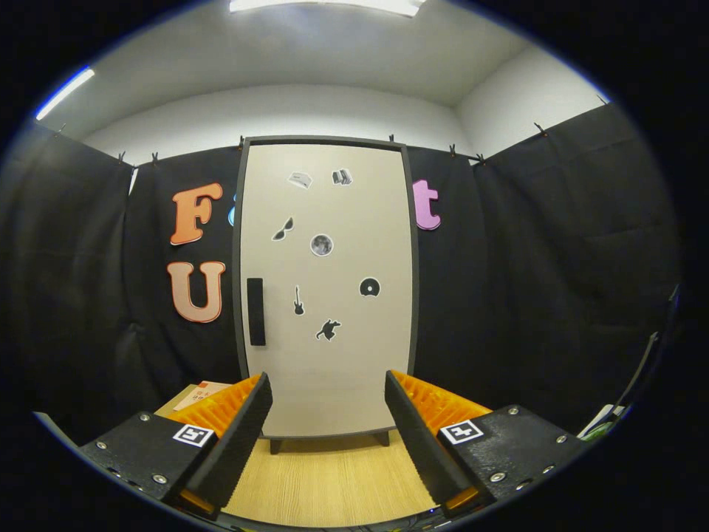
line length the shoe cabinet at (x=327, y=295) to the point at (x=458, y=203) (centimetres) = 96.7
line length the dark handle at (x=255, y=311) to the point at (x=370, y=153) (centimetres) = 37.4
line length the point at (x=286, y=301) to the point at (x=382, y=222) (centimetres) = 21.8
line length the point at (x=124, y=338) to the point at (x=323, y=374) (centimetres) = 97.5
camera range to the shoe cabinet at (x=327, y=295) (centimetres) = 37.7
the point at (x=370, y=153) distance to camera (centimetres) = 40.6
